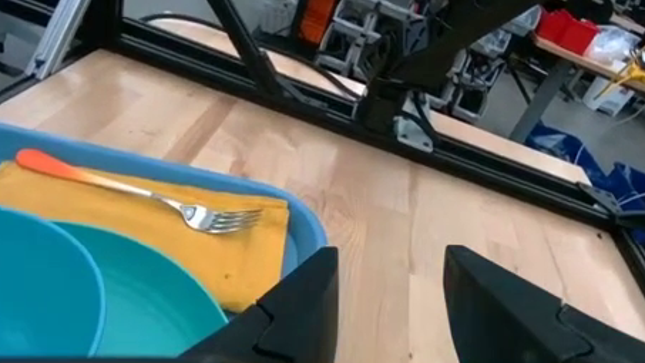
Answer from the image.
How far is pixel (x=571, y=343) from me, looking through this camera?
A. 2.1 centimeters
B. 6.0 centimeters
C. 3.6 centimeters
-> B.
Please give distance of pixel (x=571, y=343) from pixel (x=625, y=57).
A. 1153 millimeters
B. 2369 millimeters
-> B.
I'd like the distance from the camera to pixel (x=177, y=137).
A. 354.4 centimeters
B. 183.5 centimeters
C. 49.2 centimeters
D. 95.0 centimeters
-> C.
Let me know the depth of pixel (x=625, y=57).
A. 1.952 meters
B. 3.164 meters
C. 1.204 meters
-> A.
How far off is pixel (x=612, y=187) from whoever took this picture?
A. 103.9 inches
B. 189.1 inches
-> A.
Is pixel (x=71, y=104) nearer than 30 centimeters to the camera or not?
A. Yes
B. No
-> B.
